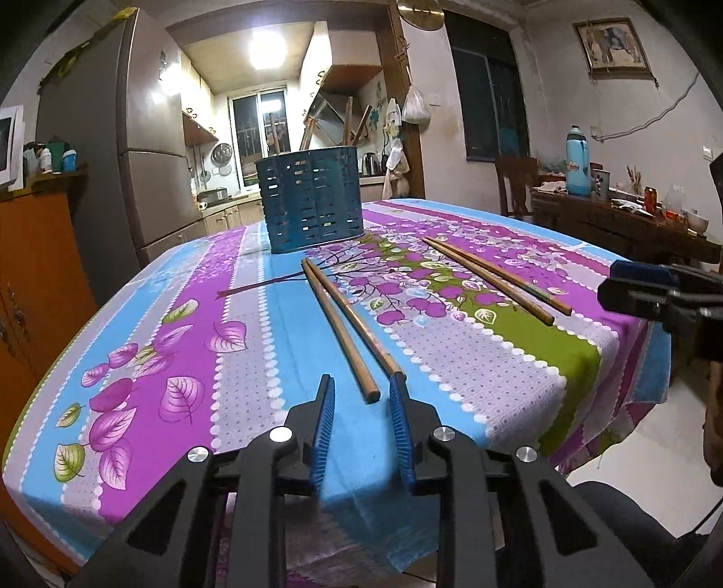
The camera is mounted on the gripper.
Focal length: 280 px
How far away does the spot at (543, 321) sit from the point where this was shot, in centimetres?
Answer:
Maybe 16.4 centimeters.
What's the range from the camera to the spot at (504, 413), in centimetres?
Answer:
It's roughly 10.7 centimeters from the lens.
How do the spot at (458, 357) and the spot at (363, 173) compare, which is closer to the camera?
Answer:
Pretty sure it's the spot at (458, 357).
